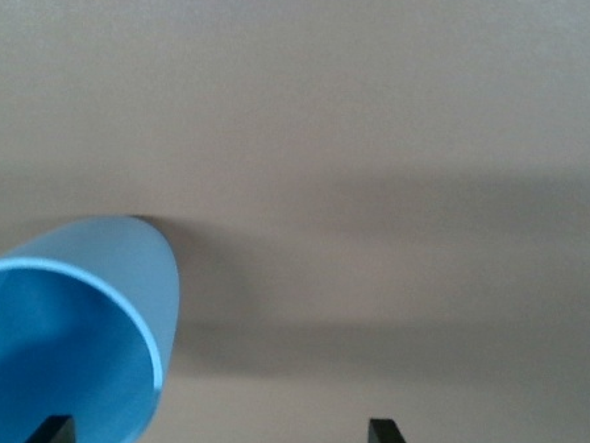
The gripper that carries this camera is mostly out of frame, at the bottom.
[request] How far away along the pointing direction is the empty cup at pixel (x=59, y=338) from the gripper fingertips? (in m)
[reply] 0.076 meters
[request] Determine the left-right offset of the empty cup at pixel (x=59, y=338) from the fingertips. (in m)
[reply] left 0.082 meters
